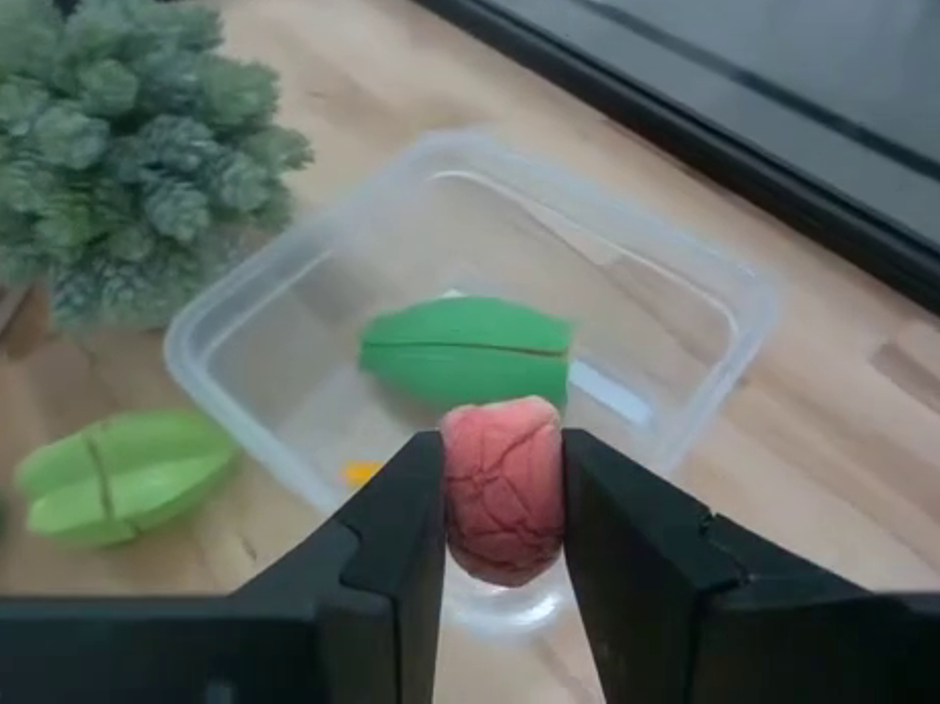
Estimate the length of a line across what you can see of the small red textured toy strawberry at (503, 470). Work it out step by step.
Physical size: about 2.7 cm
Edge pixels: (499, 403), (510, 586)
Size in the image = sqrt((510 - 499)^2 + (586 - 403)^2) = 183 px
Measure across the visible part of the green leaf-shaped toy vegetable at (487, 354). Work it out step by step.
Physical size: about 8.7 cm
Edge pixels: (359, 354), (568, 354)
Size in the image = 568 - 359 = 209 px
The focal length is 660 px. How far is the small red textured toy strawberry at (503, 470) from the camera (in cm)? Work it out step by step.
Depth = focal length * physical size / size in the image = 660 * 2.7 / 183 = 9.7 cm
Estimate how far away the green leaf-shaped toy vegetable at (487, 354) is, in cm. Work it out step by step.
Depth = focal length * physical size / size in the image = 660 * 8.7 / 209 = 27.5 cm
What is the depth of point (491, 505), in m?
0.096
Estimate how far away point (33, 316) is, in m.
0.339
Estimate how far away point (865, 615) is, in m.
0.039
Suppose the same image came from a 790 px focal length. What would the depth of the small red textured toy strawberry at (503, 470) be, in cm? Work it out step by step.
Depth = focal length * physical size / size in the image = 790 * 2.7 / 183 = 11.7 cm
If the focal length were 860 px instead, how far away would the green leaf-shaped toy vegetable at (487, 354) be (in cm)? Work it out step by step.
Depth = focal length * physical size / size in the image = 860 * 8.7 / 209 = 35.8 cm
